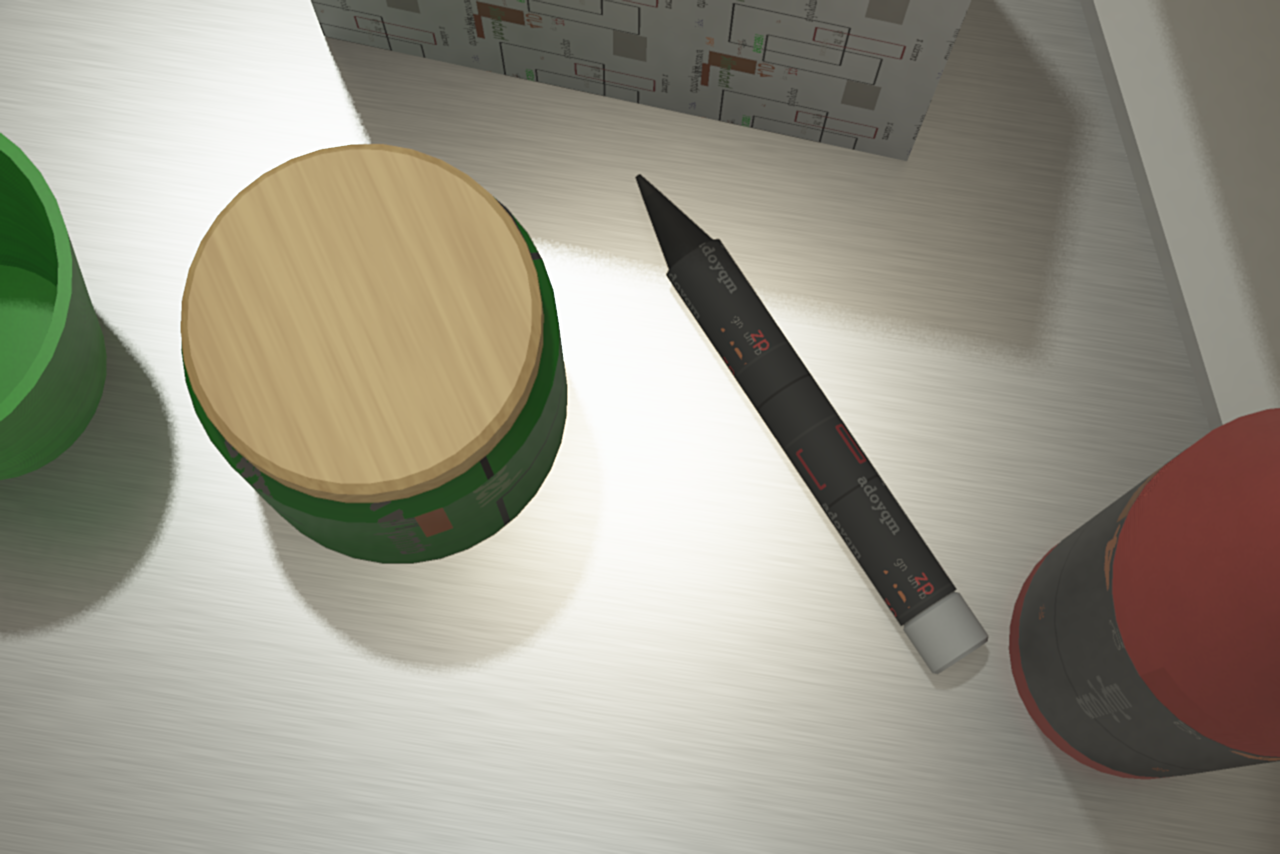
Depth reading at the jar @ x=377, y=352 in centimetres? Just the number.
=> 47
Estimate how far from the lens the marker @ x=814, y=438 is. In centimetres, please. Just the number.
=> 55
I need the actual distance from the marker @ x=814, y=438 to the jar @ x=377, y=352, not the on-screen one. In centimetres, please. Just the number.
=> 13
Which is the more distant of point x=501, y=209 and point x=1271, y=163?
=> point x=1271, y=163
